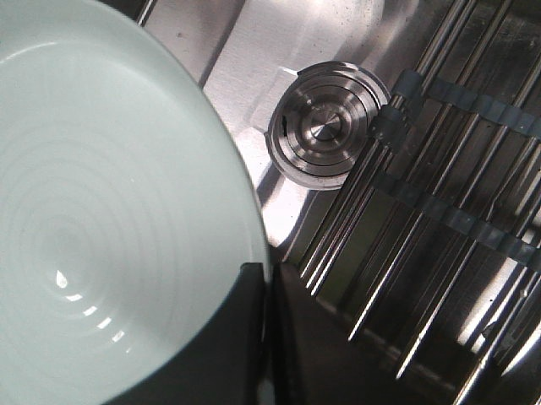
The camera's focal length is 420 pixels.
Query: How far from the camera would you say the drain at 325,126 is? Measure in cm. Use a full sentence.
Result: The z-distance from the camera to the drain at 325,126 is 43.4 cm.
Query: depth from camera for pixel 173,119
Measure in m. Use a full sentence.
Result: The z-distance from the camera to pixel 173,119 is 0.134 m.
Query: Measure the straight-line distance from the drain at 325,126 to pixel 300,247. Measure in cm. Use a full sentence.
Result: The drain at 325,126 and pixel 300,247 sit about 12.7 cm from each other.
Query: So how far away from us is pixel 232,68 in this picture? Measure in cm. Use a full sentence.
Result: Relative to the camera, pixel 232,68 sits at a depth of 47.6 cm.
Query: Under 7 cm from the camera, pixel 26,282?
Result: No.
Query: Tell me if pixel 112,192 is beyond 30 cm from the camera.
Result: No.
